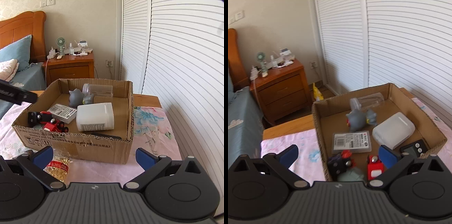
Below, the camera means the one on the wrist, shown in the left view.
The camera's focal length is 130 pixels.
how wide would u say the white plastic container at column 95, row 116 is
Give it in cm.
8.3 centimetres

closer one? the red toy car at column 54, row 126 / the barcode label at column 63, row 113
the red toy car

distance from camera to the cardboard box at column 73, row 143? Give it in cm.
22.3 centimetres

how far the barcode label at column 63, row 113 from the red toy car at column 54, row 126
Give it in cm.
8.8 centimetres

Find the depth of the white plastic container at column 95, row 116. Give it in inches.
11.0 inches

